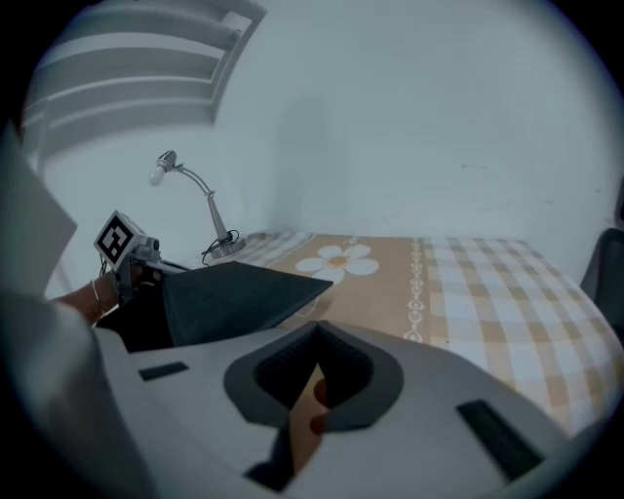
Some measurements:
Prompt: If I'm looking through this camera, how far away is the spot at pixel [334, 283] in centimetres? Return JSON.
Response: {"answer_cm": 24.2}

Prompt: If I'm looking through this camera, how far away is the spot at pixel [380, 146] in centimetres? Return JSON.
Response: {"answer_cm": 31.5}

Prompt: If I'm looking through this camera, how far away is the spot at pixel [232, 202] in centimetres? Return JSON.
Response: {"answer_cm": 74.6}

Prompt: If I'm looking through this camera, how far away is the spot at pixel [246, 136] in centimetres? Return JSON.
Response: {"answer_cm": 51.9}

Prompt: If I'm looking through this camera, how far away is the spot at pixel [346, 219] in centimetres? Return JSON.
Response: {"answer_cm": 44.9}

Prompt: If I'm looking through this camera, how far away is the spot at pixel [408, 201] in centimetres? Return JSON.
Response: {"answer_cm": 33.6}

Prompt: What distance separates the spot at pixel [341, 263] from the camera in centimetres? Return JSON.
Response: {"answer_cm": 30.0}

